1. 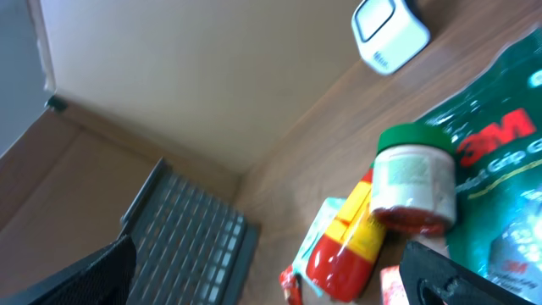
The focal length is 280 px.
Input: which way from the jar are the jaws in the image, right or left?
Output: left
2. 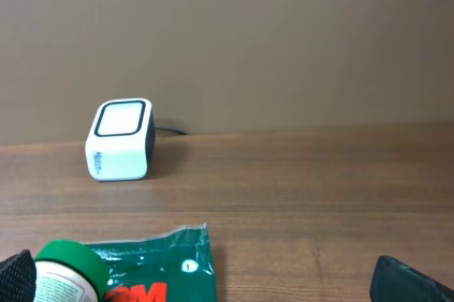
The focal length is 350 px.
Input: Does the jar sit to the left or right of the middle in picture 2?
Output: left
